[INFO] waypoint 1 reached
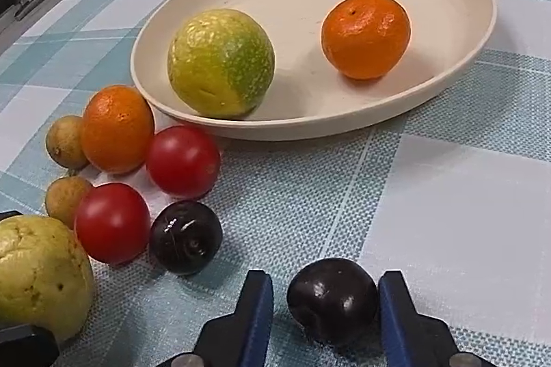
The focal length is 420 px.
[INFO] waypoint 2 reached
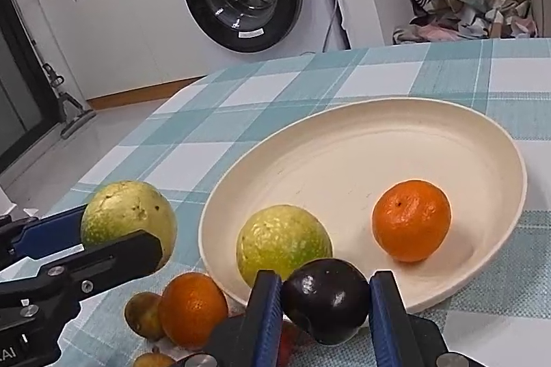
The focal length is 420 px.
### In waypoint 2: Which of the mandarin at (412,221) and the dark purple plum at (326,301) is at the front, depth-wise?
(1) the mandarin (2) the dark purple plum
2

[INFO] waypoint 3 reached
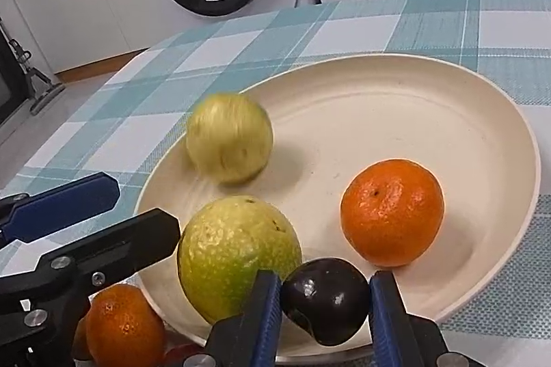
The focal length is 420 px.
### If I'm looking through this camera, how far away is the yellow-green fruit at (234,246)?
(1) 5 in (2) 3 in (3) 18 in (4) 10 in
1

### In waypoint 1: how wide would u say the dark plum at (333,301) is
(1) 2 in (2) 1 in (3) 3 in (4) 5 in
2

